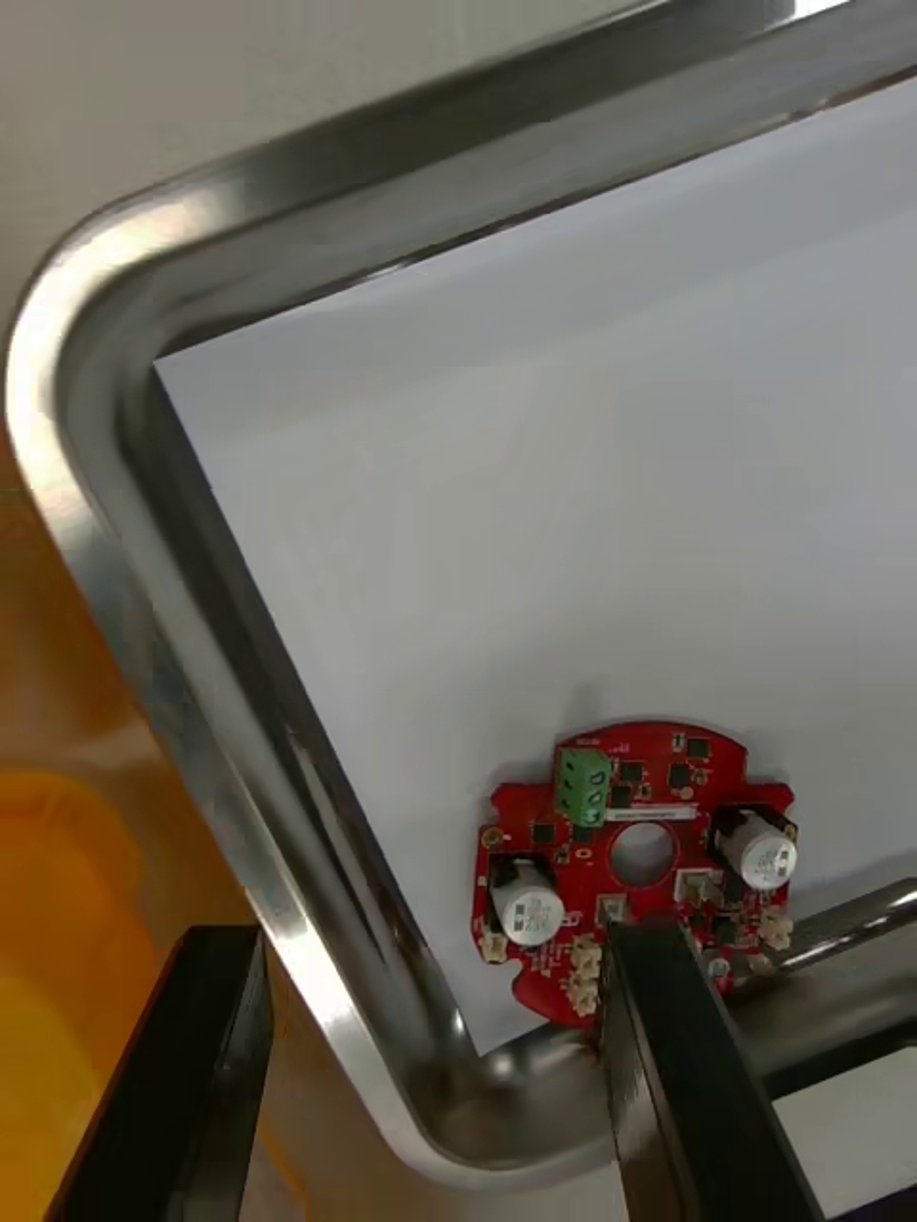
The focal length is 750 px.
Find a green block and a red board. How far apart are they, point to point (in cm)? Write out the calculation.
Green block: at (583, 783), depth ≈ 18.8 cm
Red board: at (564, 978), depth ≈ 20.4 cm
Difference across the image ≈ 5.8 cm
Depth difference = 20.4 − 18.8 = 1.6 cm
Straight-line distance = √(difference across the image² + depth difference²) = √(5.8² + 1.6²) = 6.0 cm
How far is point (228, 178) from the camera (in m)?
0.126
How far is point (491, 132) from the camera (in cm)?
13.0
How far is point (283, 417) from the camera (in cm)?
16.6
